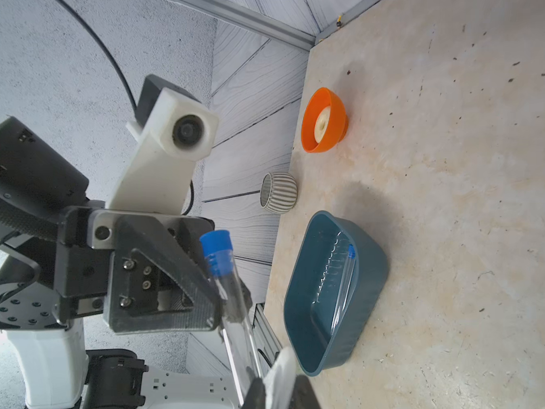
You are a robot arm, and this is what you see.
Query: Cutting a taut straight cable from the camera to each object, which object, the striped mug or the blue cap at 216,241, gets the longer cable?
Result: the striped mug
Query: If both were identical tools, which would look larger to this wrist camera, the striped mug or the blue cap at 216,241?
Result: the blue cap
